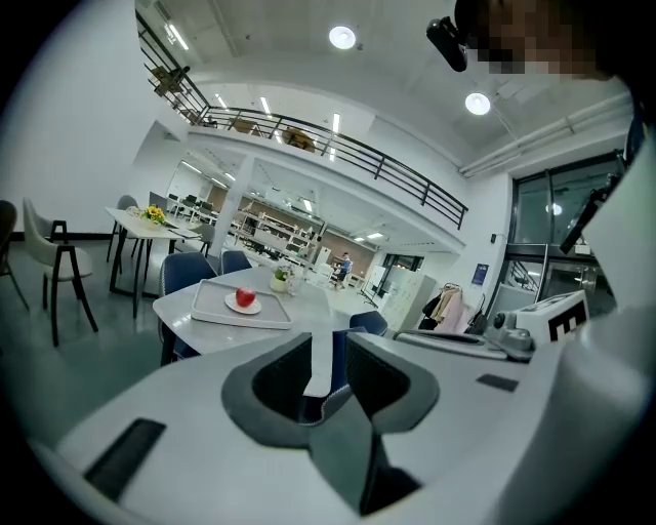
Nearer to camera: the spot at column 434, row 177, or the apple seen at column 246, row 297? -> the apple seen at column 246, row 297
which is deeper the spot at column 376, row 173 or the spot at column 210, row 175 -> the spot at column 210, row 175
Is the distance from the camera to the spot at column 443, row 279 smaller than the distance from the camera to the spot at column 241, row 138? Write 1 for yes and 0 for no. -> 0
